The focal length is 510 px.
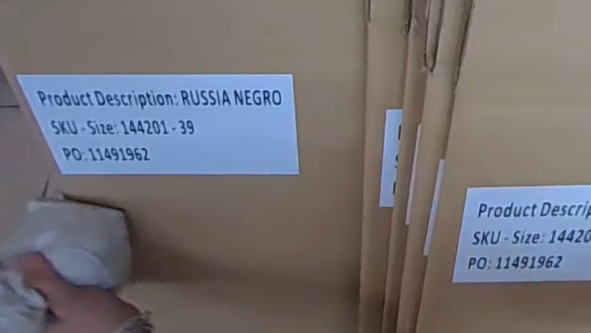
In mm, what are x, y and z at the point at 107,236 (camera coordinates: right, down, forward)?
(-176, 66, 494)

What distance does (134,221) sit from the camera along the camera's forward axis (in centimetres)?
50.6

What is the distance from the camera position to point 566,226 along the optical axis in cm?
36.2

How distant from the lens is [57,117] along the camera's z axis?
433mm

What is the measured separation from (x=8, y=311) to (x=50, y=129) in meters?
0.155

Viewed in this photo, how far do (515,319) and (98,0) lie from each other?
1.731 ft

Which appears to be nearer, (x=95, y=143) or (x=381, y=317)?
(x=95, y=143)

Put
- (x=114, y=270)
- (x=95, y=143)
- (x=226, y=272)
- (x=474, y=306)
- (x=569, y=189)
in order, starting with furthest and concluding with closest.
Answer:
(x=226, y=272), (x=474, y=306), (x=114, y=270), (x=95, y=143), (x=569, y=189)

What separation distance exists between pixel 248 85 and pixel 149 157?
122 millimetres

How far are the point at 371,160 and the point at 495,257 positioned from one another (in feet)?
0.403

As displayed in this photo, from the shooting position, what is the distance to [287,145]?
1.407ft

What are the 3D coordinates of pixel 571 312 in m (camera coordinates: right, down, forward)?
(0.316, 0.168, 0.562)

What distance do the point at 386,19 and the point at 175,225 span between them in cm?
31.5

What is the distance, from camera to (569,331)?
0.570 metres

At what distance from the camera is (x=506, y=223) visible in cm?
36.5

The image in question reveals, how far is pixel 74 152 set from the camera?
0.460 meters

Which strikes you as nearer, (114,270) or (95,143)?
(95,143)

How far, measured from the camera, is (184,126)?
428mm

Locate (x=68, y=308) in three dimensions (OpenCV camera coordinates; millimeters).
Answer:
(-202, 127, 468)

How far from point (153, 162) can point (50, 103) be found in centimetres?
9.3

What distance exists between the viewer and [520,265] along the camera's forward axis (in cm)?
39.0

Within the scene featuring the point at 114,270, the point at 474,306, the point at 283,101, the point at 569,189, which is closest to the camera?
the point at 569,189
